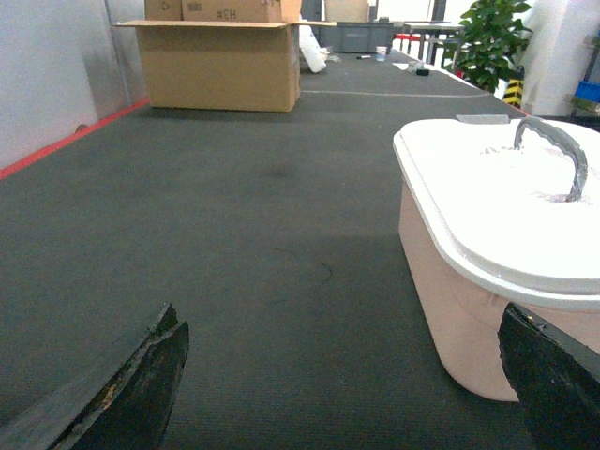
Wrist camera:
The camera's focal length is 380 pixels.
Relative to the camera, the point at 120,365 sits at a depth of 73 mm.
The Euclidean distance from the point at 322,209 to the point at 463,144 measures 261 mm.
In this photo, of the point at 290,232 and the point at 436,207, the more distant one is the point at 290,232.
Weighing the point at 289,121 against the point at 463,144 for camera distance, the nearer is the point at 463,144.
